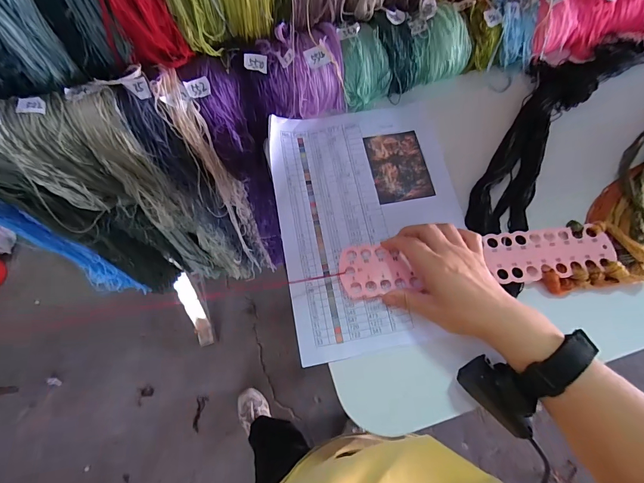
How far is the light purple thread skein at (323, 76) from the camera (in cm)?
43.0
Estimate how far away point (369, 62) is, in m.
0.401
